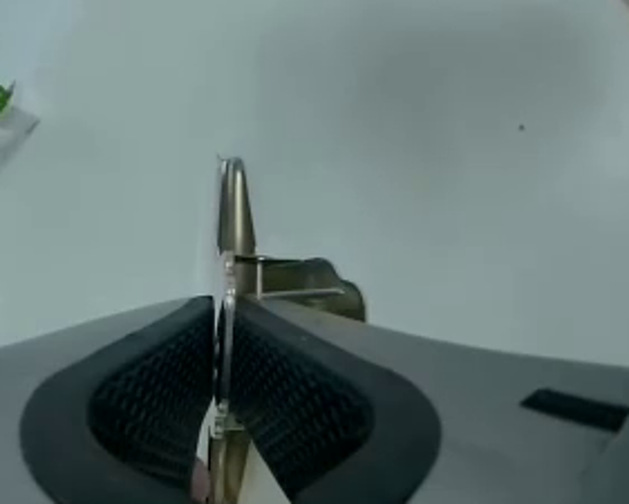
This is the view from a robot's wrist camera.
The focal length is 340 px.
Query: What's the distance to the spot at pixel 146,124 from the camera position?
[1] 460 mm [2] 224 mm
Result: [2] 224 mm
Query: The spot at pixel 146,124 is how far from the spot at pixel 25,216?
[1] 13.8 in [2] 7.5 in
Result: [2] 7.5 in
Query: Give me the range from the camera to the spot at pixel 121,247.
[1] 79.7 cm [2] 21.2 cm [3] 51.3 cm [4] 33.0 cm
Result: [2] 21.2 cm
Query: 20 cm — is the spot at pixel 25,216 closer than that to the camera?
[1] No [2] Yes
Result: [1] No
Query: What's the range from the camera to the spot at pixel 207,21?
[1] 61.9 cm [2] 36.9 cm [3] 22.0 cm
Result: [3] 22.0 cm
